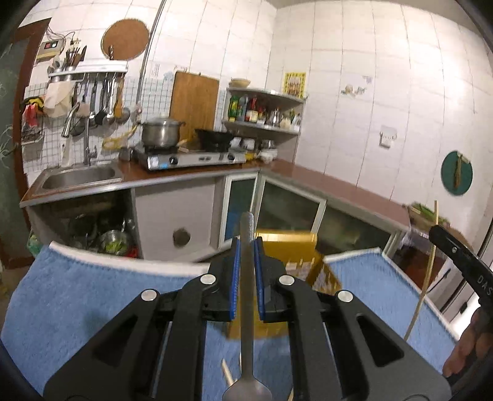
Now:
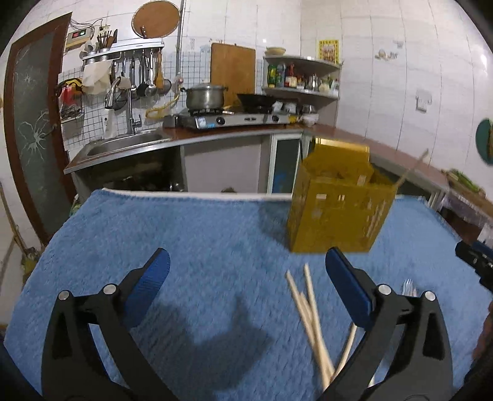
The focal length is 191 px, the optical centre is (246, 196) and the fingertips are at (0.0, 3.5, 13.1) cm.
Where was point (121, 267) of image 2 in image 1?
[75, 342]
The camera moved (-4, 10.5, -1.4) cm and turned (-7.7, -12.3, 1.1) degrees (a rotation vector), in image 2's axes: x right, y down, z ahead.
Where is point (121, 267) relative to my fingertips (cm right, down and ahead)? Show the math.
In image 1: (75, 342)
Lens distortion: too large to triangulate
Depth by eye: about 22.6 cm
Right of the camera: about -18.7 cm
Down from the camera: about 10.6 cm
From the fingertips = (right, down, depth) - fingertips = (-18.7, 10.6, 22.6) - (0.0, 3.5, 13.1) = (-18.7, 7.1, 9.5) cm
Between the fingers? no
